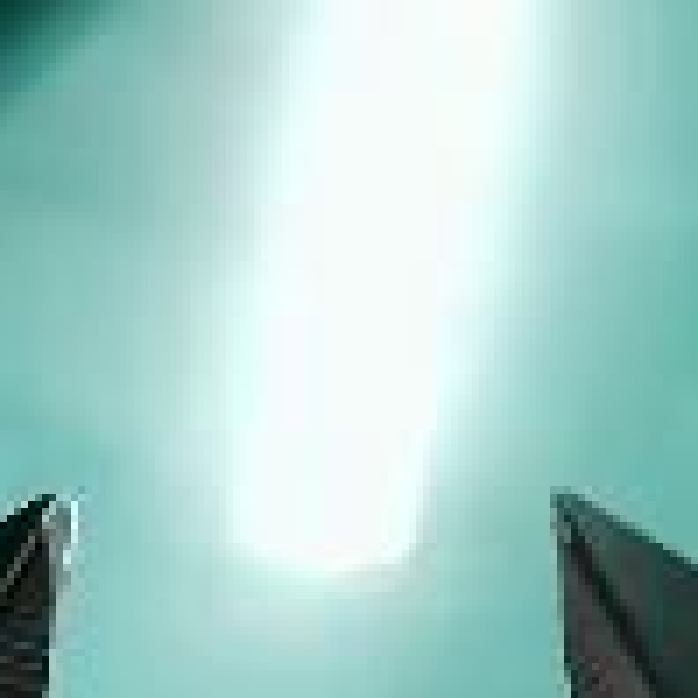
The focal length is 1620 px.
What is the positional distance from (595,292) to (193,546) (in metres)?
0.096

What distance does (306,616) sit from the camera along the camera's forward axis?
318 millimetres

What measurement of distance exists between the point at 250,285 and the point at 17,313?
0.053 meters

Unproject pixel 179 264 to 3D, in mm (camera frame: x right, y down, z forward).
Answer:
(-33, -17, 317)

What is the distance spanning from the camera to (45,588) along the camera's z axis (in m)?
0.157

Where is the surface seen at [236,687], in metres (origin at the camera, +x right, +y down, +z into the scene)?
(-0.023, 0.068, 0.326)

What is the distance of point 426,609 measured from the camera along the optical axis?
30.9cm

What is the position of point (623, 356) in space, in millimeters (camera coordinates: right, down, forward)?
(48, 1, 290)

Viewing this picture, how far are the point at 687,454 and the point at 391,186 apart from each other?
7.1 centimetres

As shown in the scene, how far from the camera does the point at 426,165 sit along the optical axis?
0.297 m

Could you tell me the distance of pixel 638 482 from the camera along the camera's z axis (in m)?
0.291

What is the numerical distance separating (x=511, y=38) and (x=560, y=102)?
0.014 m

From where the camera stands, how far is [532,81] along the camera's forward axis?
0.947 ft

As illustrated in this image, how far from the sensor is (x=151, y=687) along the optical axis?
1.092 feet

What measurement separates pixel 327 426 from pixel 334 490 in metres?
0.012

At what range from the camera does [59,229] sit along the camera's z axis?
0.325 meters

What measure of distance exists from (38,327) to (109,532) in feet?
0.146

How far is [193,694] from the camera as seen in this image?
33.0 centimetres
